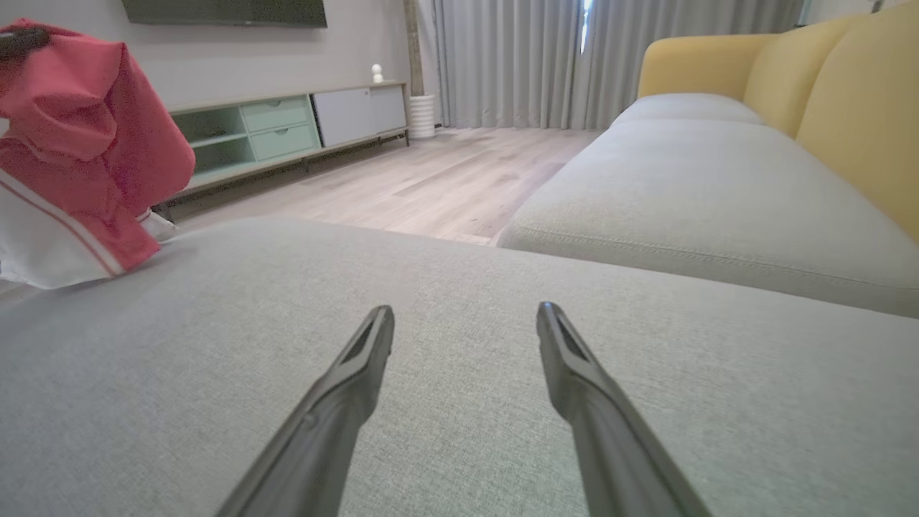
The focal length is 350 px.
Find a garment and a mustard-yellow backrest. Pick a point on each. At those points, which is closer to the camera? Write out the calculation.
Garment: at (97, 155), depth ≈ 32.6 cm
Mustard-yellow backrest: at (792, 54), depth ≈ 122.8 cm
Compare the depths: 32.6 < 122.8
Closer: garment
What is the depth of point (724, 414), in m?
0.18
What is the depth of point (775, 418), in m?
0.18
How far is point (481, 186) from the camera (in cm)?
190.0
